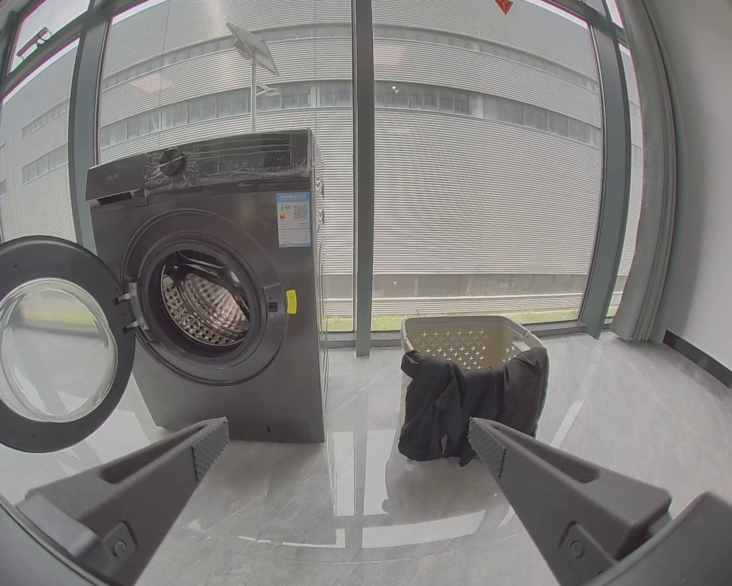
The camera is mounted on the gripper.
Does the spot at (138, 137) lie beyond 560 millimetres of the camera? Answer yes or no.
yes
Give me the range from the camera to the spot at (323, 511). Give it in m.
The spot at (323, 511) lies at roughly 0.518 metres from the camera.
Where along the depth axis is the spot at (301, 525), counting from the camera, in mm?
The spot at (301, 525) sits 477 millimetres from the camera.
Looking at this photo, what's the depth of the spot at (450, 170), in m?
In this image, the depth of the spot at (450, 170) is roughly 1.111 metres.
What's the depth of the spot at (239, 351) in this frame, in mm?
The z-distance from the camera to the spot at (239, 351) is 582 millimetres.
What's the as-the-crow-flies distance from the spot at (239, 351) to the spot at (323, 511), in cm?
Straight-line distance, the spot at (239, 351) to the spot at (323, 511): 45.4 centimetres.
